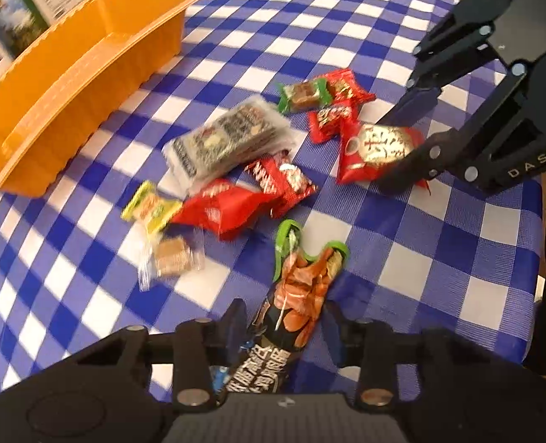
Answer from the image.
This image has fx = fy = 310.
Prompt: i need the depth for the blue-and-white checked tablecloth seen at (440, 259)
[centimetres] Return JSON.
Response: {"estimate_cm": 17.1}

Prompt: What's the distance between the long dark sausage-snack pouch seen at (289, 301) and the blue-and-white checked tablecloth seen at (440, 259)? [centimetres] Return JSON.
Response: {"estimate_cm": 9.9}

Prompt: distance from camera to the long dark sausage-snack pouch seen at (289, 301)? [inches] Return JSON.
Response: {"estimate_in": 5.7}

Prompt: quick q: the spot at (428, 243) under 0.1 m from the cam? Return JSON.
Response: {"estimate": false}

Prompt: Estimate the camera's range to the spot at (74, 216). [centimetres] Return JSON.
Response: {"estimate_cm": 22.3}

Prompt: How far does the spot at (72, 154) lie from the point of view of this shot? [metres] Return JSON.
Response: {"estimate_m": 0.245}

